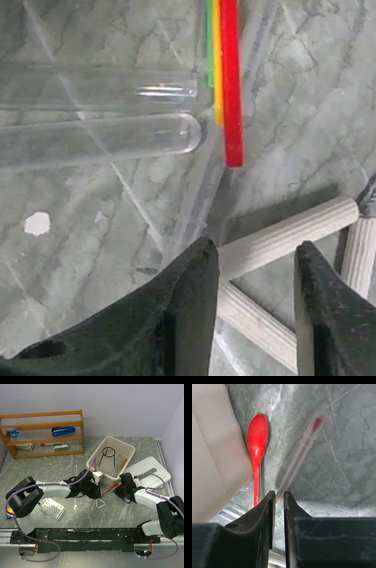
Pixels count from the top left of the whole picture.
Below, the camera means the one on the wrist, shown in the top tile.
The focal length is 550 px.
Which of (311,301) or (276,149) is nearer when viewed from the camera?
(311,301)

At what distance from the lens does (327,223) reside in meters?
0.19

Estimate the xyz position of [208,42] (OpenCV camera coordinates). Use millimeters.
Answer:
(7, -46, 178)

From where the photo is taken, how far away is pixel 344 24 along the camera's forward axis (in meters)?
0.19

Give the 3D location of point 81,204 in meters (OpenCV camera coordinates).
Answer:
(-0.031, 0.005, 0.172)

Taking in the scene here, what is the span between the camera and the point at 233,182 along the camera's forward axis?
18.3 cm

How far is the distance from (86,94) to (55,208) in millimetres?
35

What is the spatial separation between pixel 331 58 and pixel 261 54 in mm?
27

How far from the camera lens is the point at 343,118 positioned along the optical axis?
0.19 m

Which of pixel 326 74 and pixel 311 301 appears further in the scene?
pixel 326 74

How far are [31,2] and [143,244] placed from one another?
7.7cm

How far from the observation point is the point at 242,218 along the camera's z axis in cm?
18.5

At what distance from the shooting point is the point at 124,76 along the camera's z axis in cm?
17.2

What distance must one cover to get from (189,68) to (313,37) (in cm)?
4.6

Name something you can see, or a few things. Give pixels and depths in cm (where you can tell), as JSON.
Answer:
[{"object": "red-bulb pipette", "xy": [230, 28], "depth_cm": 17.1}, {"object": "white triangle", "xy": [293, 234]}]

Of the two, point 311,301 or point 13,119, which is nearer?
point 311,301

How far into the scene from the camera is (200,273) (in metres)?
0.12

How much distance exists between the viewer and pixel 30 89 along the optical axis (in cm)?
16.6
